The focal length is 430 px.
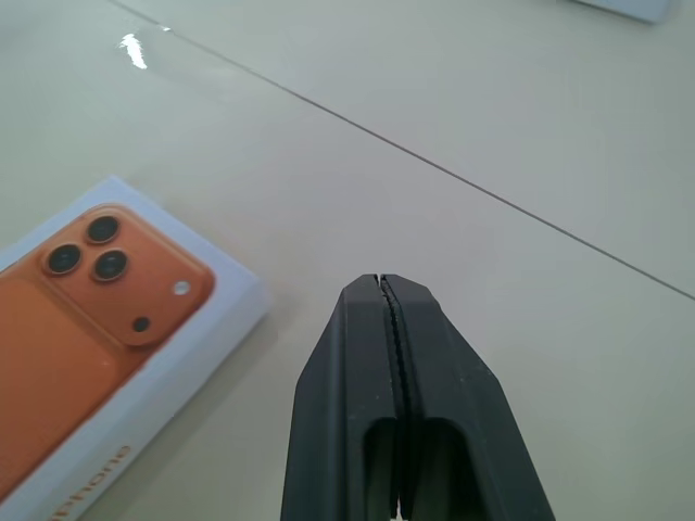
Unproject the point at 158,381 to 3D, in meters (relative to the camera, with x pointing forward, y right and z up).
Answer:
(0.152, -0.066, -0.043)

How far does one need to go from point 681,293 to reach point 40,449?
0.881 feet

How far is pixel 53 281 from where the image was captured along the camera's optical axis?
0.556 ft

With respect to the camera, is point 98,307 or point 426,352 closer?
point 426,352

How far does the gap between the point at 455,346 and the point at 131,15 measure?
1.332 ft

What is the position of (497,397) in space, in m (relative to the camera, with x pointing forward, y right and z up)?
(0.063, 0.023, -0.020)

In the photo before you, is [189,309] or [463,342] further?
[189,309]

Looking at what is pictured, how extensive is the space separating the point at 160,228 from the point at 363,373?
0.152 m

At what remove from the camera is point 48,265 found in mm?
173

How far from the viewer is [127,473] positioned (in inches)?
6.12

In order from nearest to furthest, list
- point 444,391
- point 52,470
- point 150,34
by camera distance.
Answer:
point 444,391 < point 52,470 < point 150,34

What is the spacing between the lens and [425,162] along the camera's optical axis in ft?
0.826

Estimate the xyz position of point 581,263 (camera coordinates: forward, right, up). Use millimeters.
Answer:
(208, 117, -1)

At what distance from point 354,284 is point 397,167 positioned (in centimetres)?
17.4

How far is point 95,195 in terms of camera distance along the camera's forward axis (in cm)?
19.8

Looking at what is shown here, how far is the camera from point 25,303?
0.539 feet

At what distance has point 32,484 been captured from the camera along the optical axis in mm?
132

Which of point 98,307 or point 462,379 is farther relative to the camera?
point 98,307

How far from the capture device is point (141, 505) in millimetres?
149

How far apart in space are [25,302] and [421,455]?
17.0 cm

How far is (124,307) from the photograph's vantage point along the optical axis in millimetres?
164

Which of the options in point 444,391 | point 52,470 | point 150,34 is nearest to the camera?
point 444,391

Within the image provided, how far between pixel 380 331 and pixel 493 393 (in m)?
0.019
